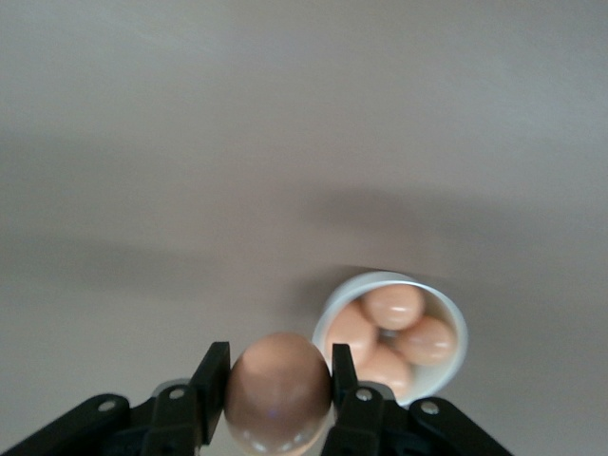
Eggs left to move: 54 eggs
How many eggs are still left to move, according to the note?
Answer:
There are 54 eggs left to move.
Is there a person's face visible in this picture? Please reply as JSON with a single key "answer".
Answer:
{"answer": "no"}
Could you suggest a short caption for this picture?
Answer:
Gripper holding a brown egg
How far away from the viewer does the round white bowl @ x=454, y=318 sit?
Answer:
It's 29.4 cm away.
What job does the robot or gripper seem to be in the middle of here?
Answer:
It seems to be moving eggs into or out of a white bowl.
